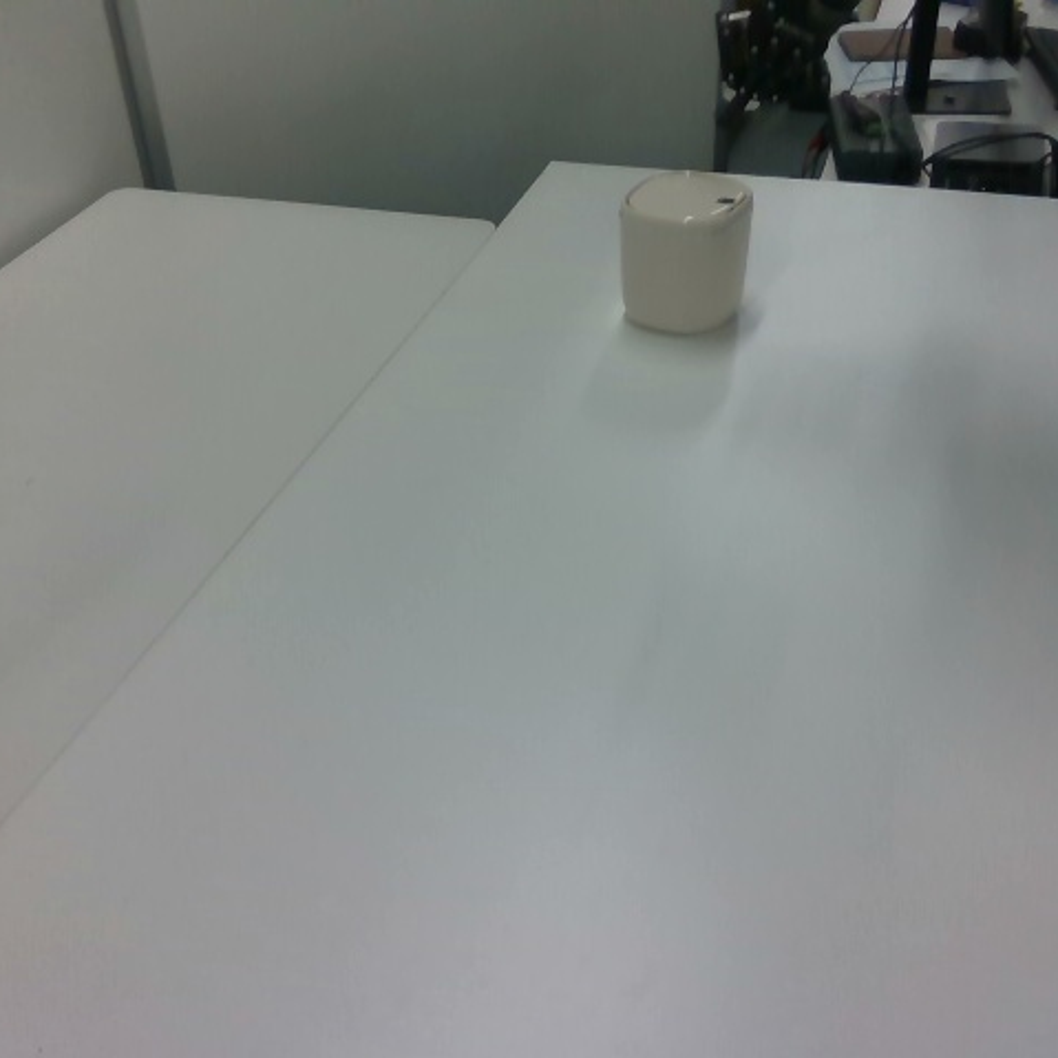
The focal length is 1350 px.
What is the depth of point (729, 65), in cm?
125.9
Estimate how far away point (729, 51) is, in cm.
124.8
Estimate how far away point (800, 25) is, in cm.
120.0
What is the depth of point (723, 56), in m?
1.25
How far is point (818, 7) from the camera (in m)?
1.19
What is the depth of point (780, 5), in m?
1.20
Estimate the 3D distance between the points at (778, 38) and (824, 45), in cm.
4.6
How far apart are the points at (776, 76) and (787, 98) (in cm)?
3.1
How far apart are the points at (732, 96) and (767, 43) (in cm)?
6.8
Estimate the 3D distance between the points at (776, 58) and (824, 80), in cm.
5.3
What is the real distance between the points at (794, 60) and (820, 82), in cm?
4.2
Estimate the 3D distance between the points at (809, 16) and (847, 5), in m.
0.03
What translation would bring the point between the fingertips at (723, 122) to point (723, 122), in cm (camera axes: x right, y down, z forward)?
-0.2, 0.4, -1.2
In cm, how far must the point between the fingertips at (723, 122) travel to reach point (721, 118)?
1.6
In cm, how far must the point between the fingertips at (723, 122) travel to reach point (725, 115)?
1.8
